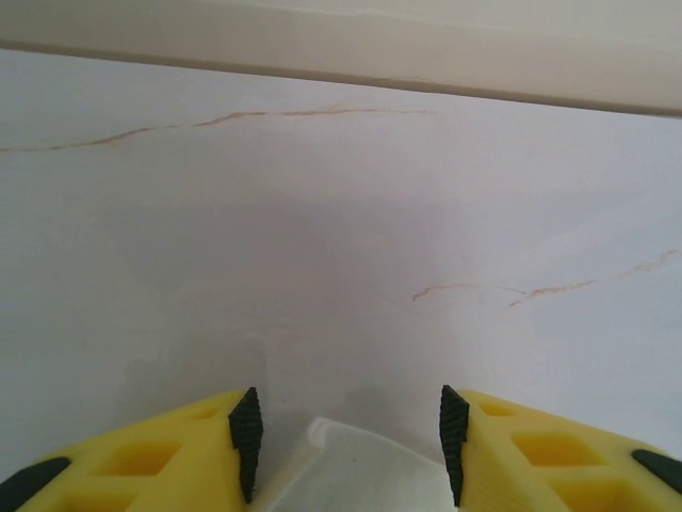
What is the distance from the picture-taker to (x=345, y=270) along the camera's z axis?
11.3 cm

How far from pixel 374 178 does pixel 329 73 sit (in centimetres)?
4.1

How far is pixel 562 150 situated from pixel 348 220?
9.0cm

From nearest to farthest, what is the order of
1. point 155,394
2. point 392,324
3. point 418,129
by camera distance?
point 155,394 → point 392,324 → point 418,129

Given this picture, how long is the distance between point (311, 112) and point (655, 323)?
136mm

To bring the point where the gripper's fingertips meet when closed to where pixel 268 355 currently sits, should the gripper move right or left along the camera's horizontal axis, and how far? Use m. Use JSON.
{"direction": "left", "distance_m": 0.019}

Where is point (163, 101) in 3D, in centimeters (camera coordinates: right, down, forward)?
(-4.7, -4.1, 11.0)

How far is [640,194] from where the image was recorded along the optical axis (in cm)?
15.9

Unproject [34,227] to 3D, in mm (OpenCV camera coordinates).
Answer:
(-69, -6, 93)

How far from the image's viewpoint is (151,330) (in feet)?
0.31

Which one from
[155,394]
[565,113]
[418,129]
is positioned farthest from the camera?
[565,113]

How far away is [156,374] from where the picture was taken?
92 millimetres

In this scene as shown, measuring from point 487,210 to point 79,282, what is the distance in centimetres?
11.4

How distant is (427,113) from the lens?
0.446 ft

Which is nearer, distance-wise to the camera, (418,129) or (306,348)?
(306,348)

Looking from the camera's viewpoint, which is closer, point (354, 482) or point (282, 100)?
point (354, 482)

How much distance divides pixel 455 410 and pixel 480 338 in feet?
0.14

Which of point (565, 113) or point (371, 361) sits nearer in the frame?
point (371, 361)

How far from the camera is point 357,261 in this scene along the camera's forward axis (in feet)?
0.38

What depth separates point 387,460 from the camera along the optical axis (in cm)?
10.2

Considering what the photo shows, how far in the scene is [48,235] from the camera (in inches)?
3.66

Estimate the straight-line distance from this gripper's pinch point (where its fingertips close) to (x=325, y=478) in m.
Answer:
0.02

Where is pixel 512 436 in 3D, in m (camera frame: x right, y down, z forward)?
(0.028, 0.030, 0.069)

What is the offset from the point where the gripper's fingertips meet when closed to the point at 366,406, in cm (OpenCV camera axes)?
(0.5, 0.3, 1.1)

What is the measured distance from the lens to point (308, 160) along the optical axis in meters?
0.12

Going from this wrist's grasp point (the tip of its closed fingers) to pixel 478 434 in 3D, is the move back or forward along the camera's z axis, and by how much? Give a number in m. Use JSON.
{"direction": "back", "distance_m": 0.024}

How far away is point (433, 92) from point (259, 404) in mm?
121
